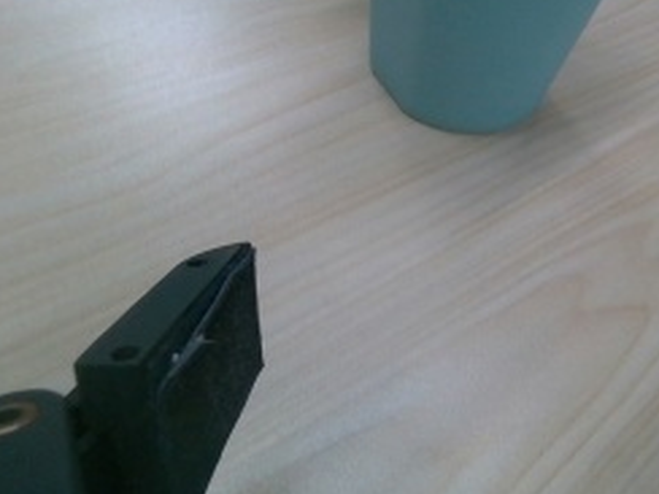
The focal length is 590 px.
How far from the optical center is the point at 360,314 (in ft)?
0.56

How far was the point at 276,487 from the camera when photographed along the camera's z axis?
0.468ft

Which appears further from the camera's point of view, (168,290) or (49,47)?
(49,47)

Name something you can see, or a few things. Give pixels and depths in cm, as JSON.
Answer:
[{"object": "cup", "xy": [487, 9], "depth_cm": 17.0}]

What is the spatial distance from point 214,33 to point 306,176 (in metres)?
0.08

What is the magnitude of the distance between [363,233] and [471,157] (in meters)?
0.06

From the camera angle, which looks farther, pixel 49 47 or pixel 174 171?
pixel 49 47

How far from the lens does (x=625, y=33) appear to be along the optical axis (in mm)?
266

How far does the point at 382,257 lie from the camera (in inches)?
7.19

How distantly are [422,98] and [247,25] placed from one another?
3.28 inches

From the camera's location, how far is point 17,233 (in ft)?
0.59

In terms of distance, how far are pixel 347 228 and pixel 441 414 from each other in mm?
66

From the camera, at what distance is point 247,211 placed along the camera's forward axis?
18.9 cm

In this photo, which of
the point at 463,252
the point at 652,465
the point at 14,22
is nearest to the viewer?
the point at 652,465

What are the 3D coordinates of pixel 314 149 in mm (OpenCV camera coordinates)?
(-5, -34, 207)

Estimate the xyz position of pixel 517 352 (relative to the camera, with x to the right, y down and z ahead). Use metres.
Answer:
(0.055, 0.031, 0.167)

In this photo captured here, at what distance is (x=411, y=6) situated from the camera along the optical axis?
7.26 inches

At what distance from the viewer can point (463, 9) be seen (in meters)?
0.17
